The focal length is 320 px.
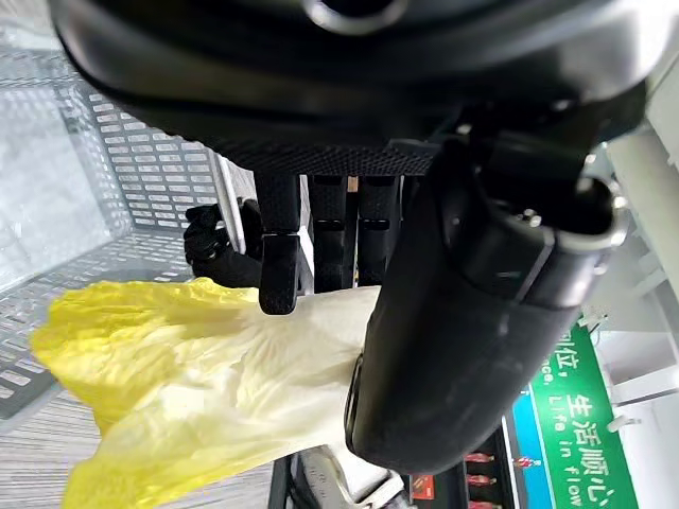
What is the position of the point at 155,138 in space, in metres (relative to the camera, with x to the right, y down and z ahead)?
(-0.244, -0.160, 0.389)

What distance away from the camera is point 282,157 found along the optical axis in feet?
0.24

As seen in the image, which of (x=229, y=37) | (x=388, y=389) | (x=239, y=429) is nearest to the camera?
(x=229, y=37)

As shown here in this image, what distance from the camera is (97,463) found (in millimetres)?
135

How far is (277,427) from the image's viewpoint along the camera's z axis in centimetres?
13.8

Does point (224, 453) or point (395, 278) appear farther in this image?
point (224, 453)

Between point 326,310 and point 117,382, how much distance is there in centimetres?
9.0

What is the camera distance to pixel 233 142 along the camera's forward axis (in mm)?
67

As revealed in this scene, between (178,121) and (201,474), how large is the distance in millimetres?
144

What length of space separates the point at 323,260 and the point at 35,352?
0.404ft

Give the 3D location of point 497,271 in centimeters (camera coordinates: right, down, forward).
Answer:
(2.0, 0.0, 4.6)

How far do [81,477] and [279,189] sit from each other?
0.15 m

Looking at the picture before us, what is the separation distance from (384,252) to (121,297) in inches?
4.94

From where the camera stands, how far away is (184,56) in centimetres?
4.5

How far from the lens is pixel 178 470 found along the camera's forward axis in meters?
0.14

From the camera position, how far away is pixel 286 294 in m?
0.14

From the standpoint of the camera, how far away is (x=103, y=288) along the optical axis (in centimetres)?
14.9

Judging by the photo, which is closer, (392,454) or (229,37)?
(229,37)

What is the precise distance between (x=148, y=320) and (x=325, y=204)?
0.314 feet

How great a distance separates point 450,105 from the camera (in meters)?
0.05

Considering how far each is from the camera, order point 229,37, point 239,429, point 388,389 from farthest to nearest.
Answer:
1. point 239,429
2. point 388,389
3. point 229,37

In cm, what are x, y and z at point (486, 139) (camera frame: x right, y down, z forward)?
(1.9, -1.9, 4.8)

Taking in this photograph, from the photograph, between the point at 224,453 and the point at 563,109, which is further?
the point at 224,453
